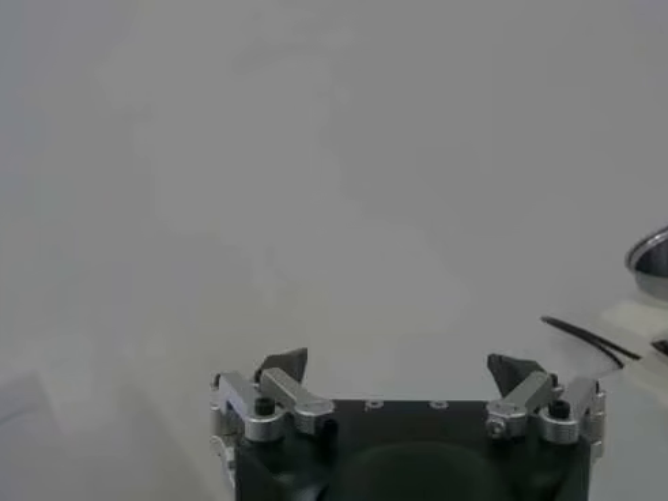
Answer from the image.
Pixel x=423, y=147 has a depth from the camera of 611 millimeters.
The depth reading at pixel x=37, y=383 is 658 millimeters.
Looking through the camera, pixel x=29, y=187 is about 631 millimeters away.
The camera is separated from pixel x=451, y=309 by 637 millimeters.
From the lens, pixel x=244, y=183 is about 626 millimeters away.
